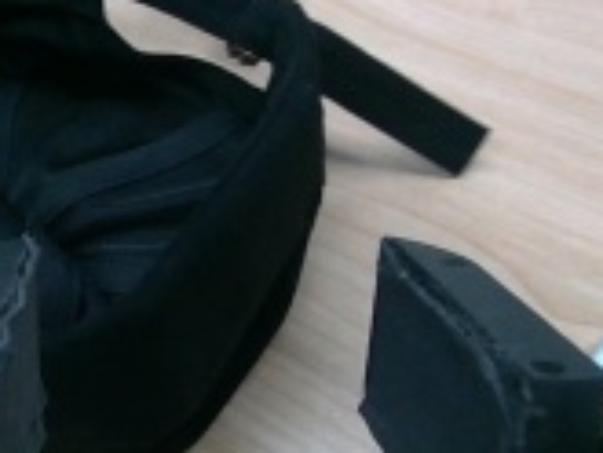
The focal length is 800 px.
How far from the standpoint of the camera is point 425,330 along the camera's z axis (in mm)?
91

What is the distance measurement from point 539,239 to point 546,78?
0.233 ft

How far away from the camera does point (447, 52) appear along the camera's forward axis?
29.4cm

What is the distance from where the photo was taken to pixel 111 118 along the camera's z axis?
26.1cm

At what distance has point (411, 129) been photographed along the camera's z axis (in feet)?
0.814

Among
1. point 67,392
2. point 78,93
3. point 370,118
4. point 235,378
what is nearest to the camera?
point 67,392

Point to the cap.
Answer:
(96, 177)

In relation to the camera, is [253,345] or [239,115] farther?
[239,115]

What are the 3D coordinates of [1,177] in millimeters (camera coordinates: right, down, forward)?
(-95, -16, 241)

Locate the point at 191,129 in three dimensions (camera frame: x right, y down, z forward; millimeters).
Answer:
(-36, -31, 256)

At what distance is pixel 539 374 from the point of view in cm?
7.6

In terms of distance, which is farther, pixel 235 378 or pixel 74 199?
pixel 74 199

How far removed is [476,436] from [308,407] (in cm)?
12.4

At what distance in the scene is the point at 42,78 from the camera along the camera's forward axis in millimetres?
266

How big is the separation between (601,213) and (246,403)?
115 millimetres

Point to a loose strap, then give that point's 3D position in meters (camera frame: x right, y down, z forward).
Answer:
(389, 111), at (0.024, -0.034, 0.246)

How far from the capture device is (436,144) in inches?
9.85

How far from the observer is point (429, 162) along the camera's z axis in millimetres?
258

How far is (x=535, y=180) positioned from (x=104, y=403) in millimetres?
151
